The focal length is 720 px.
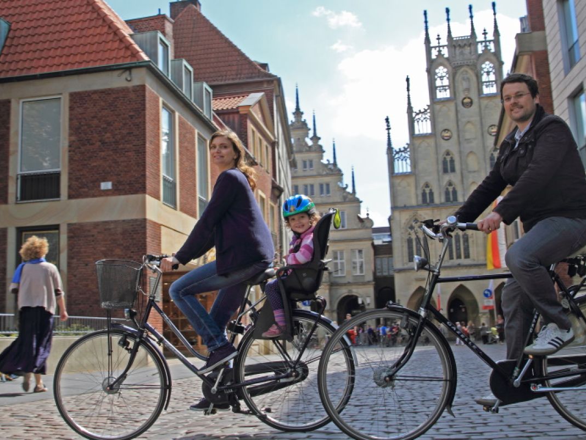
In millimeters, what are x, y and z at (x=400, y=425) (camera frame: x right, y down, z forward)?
(582, 1117, 3929)

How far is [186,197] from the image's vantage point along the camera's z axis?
19.4m

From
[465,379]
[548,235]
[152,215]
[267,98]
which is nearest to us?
[548,235]

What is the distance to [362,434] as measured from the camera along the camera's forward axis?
390 cm

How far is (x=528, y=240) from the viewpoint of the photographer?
410cm

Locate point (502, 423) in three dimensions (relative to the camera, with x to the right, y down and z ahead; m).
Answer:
(1.38, 1.34, 4.78)

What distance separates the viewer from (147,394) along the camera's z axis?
4382mm

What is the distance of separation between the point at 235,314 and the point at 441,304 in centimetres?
5659

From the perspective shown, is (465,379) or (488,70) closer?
(465,379)

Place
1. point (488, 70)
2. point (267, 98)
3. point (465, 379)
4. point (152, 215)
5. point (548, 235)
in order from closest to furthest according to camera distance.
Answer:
point (548, 235) → point (465, 379) → point (152, 215) → point (267, 98) → point (488, 70)

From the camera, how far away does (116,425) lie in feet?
14.1

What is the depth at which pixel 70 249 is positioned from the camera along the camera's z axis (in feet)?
53.6

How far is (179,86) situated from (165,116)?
5.89ft

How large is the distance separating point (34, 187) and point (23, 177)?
366mm

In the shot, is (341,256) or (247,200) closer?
(247,200)

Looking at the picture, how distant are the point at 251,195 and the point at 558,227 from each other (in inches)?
74.1

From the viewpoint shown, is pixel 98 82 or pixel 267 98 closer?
pixel 98 82

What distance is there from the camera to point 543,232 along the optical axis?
408 centimetres

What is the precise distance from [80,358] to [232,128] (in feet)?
78.9

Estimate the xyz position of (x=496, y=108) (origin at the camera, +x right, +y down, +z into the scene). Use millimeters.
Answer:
(17549, -9617, 62645)

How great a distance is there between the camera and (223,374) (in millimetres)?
4359

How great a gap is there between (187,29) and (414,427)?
35.4 metres

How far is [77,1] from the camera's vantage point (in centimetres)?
1841
